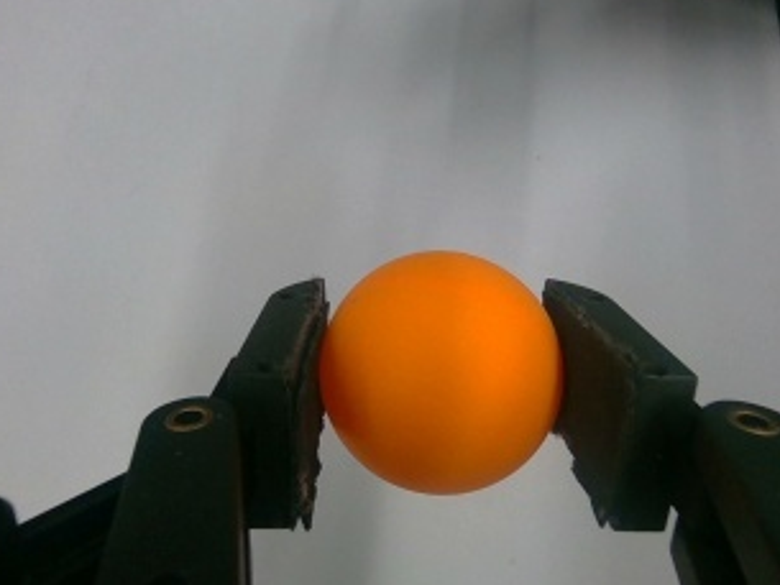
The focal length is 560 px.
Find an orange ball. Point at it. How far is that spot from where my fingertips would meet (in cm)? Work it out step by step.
Where the fingertips would meet: pixel (433, 325), depth ≈ 11.4 cm
Orange ball: pixel (441, 364), depth ≈ 7.1 cm
Forward = object depth - fingertip depth = 7.1 - 11.4 = -4.3 cm
Right of the fingertips ≈ -0.3 cm
Down from the fingertips ≈ 0.2 cm
Total distance = sqrt(forward^2 + right^2 + down^2) = sqrt((-4.3)^2 + (-0.3)^2 + 0.2^2) = 4.3 cm
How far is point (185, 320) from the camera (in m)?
0.279
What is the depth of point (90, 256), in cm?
30.1
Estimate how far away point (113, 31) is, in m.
0.358
